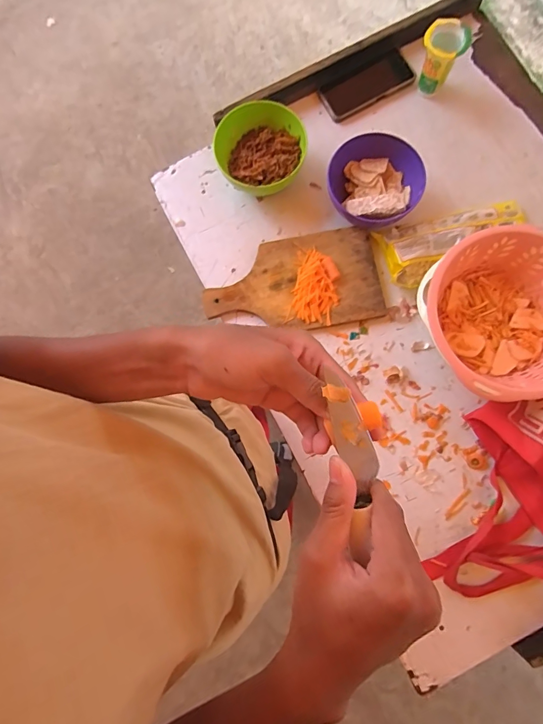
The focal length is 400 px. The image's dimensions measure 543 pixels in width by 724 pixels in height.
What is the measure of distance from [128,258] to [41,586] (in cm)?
149.6

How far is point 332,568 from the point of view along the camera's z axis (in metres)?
0.23

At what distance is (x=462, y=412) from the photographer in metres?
0.64

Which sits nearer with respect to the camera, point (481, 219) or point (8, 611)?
point (8, 611)

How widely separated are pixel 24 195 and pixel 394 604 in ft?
6.38

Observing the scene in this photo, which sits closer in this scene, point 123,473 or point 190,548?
point 123,473

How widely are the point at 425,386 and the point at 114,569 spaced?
54.7 centimetres

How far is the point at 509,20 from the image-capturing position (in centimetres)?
181.5

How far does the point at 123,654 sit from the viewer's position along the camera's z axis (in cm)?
20.3

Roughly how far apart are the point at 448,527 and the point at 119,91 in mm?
1884

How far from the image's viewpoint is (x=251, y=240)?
698 millimetres

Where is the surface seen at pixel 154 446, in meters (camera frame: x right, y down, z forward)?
(-0.096, 0.069, 0.325)

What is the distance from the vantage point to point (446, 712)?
4.053 ft

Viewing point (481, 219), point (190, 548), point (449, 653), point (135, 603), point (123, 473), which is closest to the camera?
point (135, 603)

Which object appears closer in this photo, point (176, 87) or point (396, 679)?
point (396, 679)

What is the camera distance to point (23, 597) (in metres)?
0.17

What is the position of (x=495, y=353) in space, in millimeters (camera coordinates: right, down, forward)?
(347, -13, 615)

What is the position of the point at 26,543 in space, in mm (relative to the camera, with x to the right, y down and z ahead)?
(-112, 83, 182)

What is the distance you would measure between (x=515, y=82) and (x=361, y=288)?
511 mm

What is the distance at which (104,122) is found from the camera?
1.59 meters

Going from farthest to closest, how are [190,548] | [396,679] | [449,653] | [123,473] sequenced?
[396,679]
[449,653]
[190,548]
[123,473]

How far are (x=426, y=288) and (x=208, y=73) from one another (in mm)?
1629

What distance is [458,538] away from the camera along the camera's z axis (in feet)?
1.96
